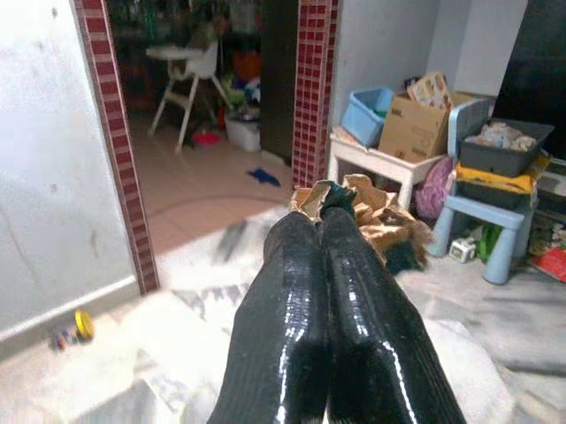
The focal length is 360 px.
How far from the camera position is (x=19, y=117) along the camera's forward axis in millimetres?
880

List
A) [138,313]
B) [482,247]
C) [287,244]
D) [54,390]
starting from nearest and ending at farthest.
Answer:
[287,244] → [54,390] → [138,313] → [482,247]

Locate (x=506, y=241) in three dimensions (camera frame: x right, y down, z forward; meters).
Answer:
(0.830, 0.117, 1.311)

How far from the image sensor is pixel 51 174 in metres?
0.960

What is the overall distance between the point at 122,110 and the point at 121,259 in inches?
18.89

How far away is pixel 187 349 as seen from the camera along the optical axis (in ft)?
3.536

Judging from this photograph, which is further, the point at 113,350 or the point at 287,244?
the point at 113,350

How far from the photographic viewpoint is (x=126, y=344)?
1087 millimetres

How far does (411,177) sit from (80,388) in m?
1.297

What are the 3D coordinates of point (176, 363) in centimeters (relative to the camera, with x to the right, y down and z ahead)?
(-30.6, 44.6, 103.6)

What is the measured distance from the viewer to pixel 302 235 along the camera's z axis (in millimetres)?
76

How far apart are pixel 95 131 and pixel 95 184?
0.505 feet

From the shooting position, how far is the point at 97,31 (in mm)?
898

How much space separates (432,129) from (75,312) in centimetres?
141.5

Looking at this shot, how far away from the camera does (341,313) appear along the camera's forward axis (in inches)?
2.38

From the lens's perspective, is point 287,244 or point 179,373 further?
point 179,373

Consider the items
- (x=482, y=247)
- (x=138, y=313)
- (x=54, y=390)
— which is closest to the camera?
(x=54, y=390)

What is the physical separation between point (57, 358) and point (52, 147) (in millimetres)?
609

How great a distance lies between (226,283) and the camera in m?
1.332

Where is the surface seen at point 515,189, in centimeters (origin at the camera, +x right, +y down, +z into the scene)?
(81.6, -7.2, 123.9)

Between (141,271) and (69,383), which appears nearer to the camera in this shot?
(69,383)

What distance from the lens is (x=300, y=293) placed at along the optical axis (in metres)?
0.060

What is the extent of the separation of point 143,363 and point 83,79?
803 mm
